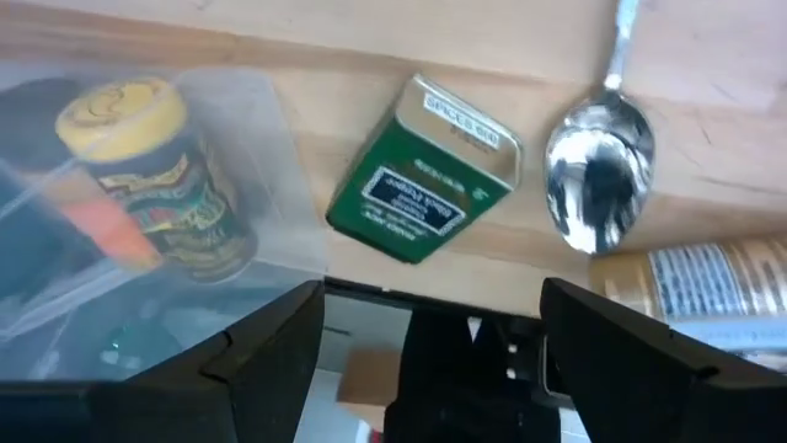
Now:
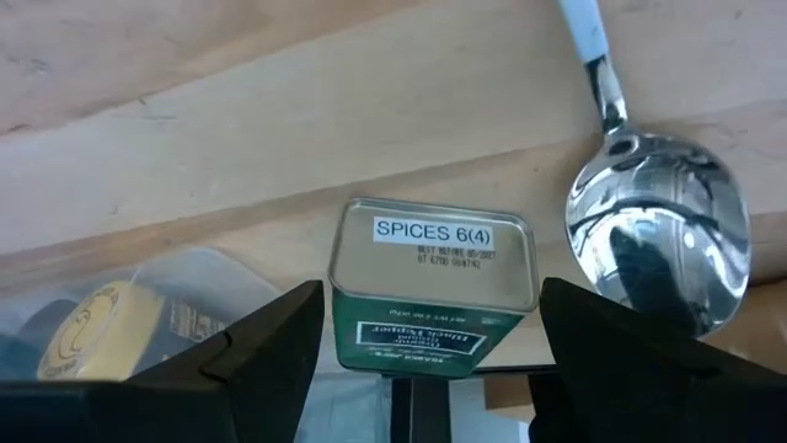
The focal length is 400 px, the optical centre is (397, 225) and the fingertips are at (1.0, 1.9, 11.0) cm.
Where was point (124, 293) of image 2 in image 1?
[167, 91]
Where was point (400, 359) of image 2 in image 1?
[381, 227]
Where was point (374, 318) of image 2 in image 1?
[398, 166]
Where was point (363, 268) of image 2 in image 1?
[413, 120]
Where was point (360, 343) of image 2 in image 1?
[364, 196]
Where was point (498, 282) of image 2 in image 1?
[496, 169]
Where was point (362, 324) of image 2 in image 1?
[382, 171]
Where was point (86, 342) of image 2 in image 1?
[127, 110]
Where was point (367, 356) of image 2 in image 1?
[358, 214]
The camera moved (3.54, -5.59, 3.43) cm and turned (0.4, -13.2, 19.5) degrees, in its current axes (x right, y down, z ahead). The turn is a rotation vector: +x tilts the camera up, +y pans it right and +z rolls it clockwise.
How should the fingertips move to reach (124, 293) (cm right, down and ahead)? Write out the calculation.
Match in image 1: (167, 91)
Lens distortion: small
Without the rotation = (167, 91) rotated by (-0.4, 13.2, -19.5) degrees = (249, 169)
Parallax in x = 249 − 124 = 125 px
Pixels from centre = 249 − 397 = -148 px
Depth = (focal length × move right − pixels from centre × move ahead) ÷ parallax = (400 × 3.54 − (-148) × 3.43) ÷ 125 = (1416 − (-507.64)) ÷ 125 = 1923.64 ÷ 125 = 15.4 cm
Right of the camera = (x − centre x) × depth ÷ focal length = (124 − 397) × 15.4 ÷ 400 = -10.5 cm
Down from the camera = (y − centre y) × depth ÷ focal length = (293 − 225) × 15.4 ÷ 400 = 2.6 cm
Offset = (right, down, depth) − fingertips = (-10.5, 2.6, 15.4) − (1.0, 1.9, 11.0) = (-11.5, 0.7, 4.4) cm
Would closing now pinch that exact spot? no
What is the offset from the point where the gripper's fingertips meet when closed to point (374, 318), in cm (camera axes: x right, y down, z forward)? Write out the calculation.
Match in image 1: (398, 166)
Lens distortion: small
Without the rotation = (398, 166) rotated by (-0.4, 13.2, -19.5) degrees = (470, 155)
Parallax in y = 155 − 318 = -163 px
Pixels from centre = 155 − 225 = -70 px
Depth = (focal length × move down − pixels from centre × move ahead) ÷ parallax = (400 × (-5.59) − (-70) × 3.43) ÷ (-163) = (-2236 − (-240.1)) ÷ (-163) = -1995.9 ÷ (-163) = 12.2 cm
Right of the camera = (x − centre x) × depth ÷ focal length = (374 − 397) × 12.2 ÷ 400 = -0.7 cm
Down from the camera = (y − centre y) × depth ÷ focal length = (318 − 225) × 12.2 ÷ 400 = 2.8 cm
Offset = (right, down, depth) − fingertips = (-0.7, 2.8, 12.2) − (1.0, 1.9, 11.0) = (-1.7, 0.9, 1.2) cm
Would closing now pinch that exact spot? maybe
